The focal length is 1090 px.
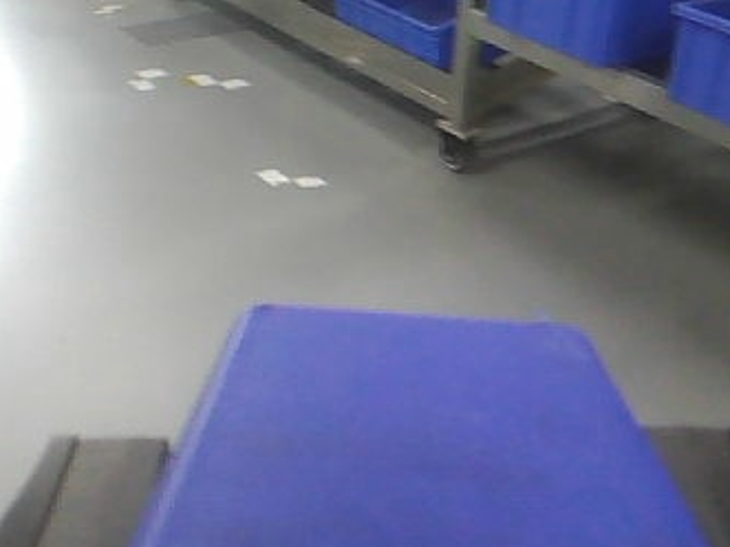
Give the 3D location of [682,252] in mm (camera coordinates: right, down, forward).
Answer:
(643, -43, 2170)

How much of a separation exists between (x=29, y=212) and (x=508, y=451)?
2.22 metres

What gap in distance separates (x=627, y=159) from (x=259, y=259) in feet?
3.21

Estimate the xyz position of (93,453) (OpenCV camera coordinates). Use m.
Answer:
(-0.027, 0.018, 0.110)

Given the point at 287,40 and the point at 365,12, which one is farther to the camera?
the point at 287,40

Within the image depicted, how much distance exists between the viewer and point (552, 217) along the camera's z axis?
89.90 inches

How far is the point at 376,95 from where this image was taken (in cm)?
281.5

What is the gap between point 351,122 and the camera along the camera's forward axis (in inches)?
104.66

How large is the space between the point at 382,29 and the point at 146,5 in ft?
3.40

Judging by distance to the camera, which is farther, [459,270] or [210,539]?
[459,270]

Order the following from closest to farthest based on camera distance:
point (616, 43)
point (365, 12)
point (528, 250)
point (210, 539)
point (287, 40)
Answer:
point (210, 539) → point (616, 43) → point (528, 250) → point (365, 12) → point (287, 40)

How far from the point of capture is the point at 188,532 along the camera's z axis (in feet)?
0.26

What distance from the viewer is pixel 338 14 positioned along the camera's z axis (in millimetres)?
2756

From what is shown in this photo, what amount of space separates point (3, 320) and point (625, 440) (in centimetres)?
189.7

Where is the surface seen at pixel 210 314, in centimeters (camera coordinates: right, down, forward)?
(-27.1, 7.0, 191.4)

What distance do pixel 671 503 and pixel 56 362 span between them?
1.78m

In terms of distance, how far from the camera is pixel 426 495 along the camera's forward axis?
8.6cm

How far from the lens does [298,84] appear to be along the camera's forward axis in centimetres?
284.8

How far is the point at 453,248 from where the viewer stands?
2.15 m

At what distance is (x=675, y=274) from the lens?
6.873ft

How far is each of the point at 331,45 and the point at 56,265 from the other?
106.5 cm

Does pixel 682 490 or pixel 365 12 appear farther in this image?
pixel 365 12

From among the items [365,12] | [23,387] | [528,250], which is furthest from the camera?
[365,12]
